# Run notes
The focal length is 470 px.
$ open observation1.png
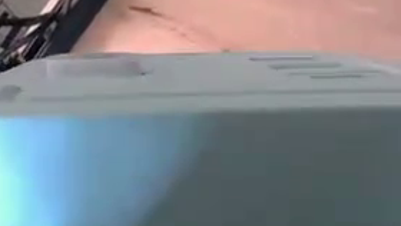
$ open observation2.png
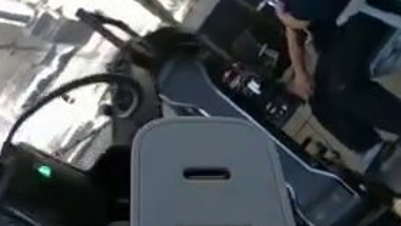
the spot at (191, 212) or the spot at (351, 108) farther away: The spot at (351, 108)
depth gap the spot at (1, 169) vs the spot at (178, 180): 6.6 inches
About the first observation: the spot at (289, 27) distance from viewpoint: 11.2 inches
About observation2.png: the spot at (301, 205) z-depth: 21.3 inches
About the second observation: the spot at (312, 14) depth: 97.9 inches
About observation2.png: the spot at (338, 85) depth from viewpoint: 99.6 inches
